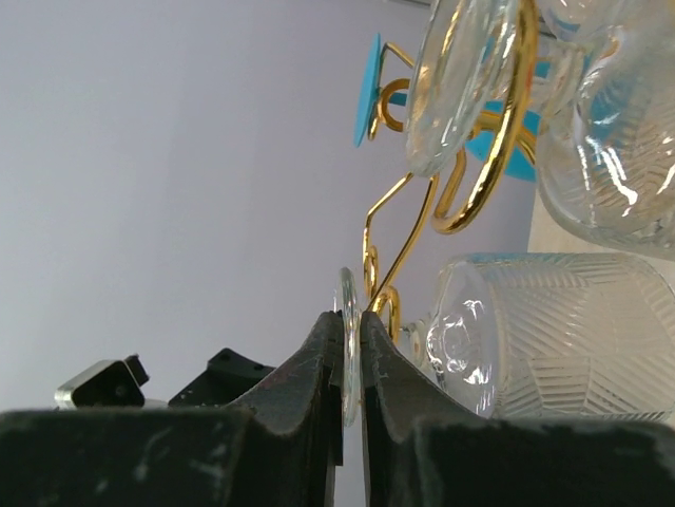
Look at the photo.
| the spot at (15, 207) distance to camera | 70.4 centimeters |
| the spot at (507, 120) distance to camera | 7.9 centimeters |
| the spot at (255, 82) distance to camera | 73.6 centimeters |
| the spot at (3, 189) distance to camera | 70.2 centimeters |
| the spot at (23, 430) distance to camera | 3.4 centimeters |
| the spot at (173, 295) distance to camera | 72.6 centimeters |
